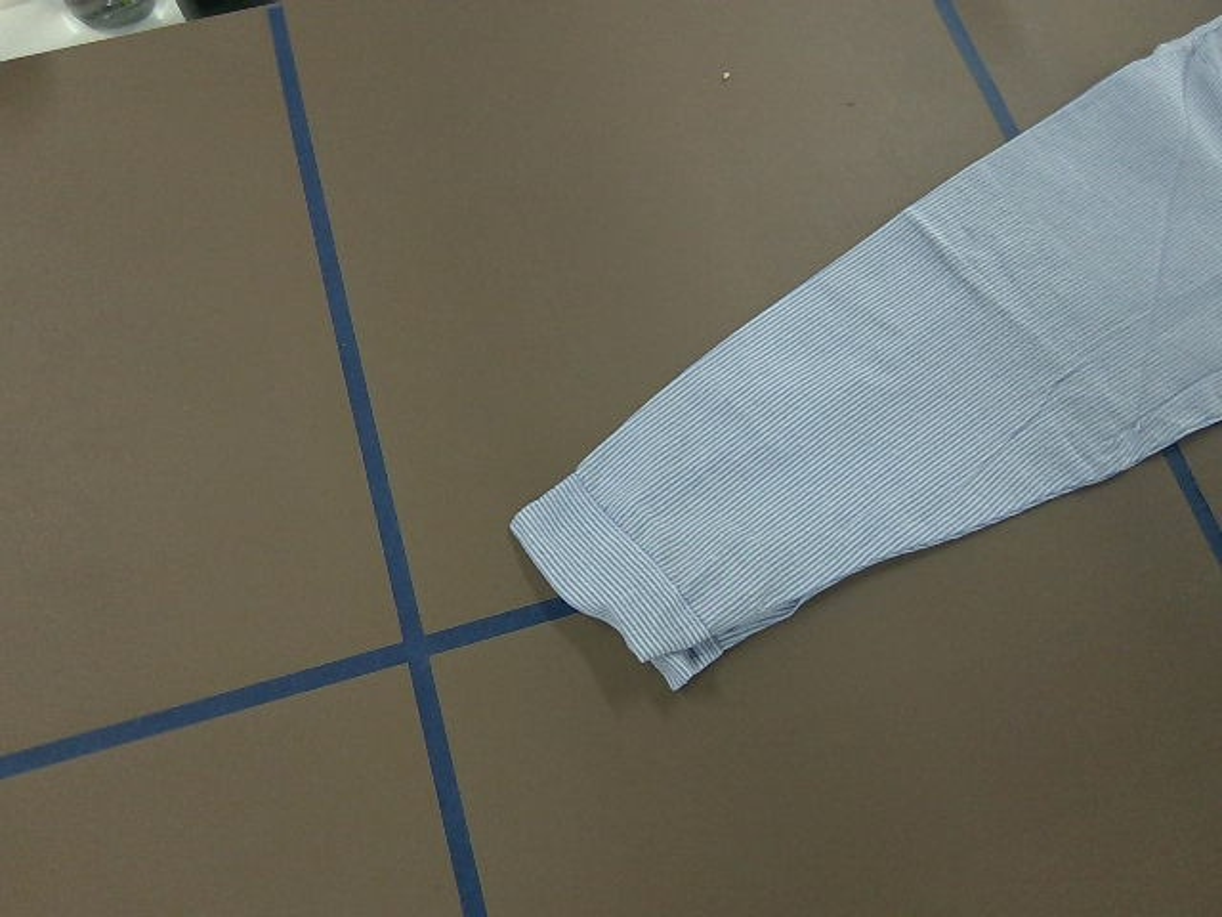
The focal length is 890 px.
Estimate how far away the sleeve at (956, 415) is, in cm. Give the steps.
Actual size ≈ 16.4 cm
Opposite edges: (851, 251), (1017, 510)
Size in pixels = √((1017 − 851)² + (510 − 251)²) = 308 px
Distance = focal length × actual size / size in pixels = 890 × 16.4 / 308 = 47.4 cm
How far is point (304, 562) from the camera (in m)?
0.431
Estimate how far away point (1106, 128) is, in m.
0.526
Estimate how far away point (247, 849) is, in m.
0.391
